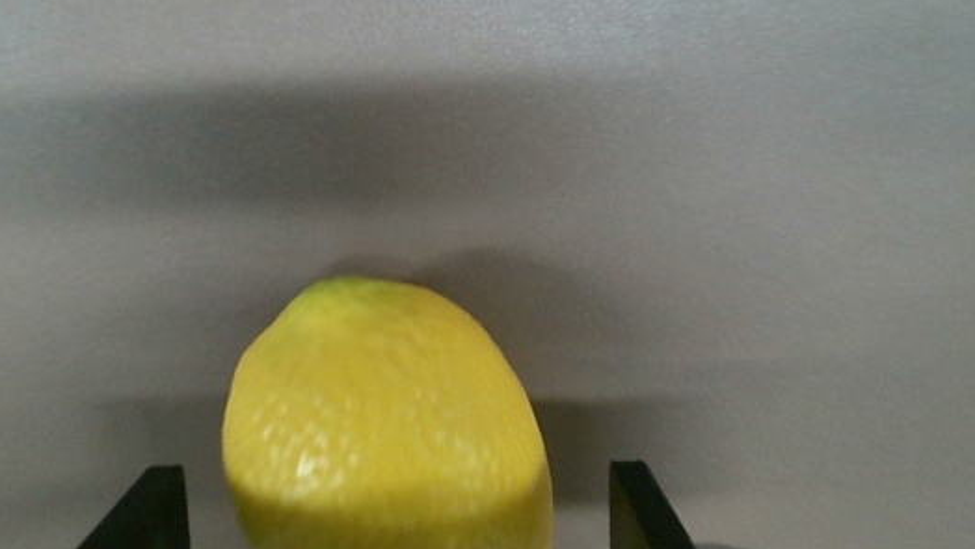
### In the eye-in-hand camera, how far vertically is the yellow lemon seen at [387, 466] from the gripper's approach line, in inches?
up: 0.7 inches

